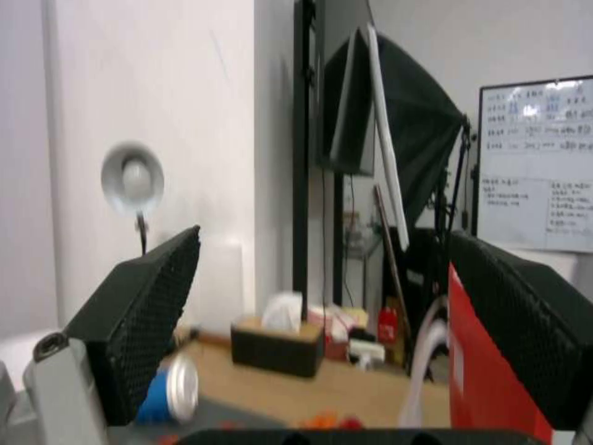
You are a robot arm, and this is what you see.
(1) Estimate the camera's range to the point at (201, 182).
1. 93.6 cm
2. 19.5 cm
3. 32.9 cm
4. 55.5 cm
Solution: 1
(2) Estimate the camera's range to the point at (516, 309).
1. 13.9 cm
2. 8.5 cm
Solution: 2
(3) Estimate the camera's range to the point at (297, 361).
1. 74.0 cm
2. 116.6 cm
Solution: 1
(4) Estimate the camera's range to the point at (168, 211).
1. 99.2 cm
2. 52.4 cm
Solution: 1
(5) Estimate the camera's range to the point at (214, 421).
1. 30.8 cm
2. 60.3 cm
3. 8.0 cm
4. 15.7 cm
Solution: 2
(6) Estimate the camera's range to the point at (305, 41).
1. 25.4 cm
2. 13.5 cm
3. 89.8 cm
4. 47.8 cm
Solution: 3
